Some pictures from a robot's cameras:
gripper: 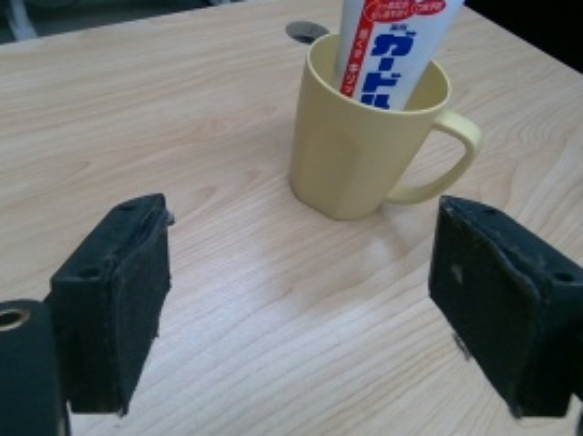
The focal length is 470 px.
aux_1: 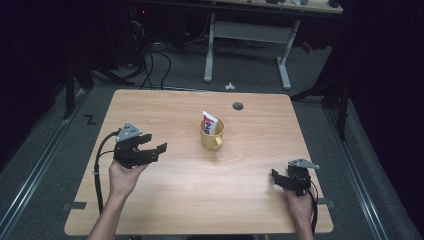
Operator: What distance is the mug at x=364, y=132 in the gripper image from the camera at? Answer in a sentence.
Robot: Its depth is about 26.2 cm.
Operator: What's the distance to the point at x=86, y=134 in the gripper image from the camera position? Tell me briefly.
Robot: Estimated at 33.9 cm.
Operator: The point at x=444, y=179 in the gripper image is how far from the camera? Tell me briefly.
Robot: Depth: 30.1 cm.
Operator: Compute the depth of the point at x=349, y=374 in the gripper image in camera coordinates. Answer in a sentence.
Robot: I'd say 26.1 cm.
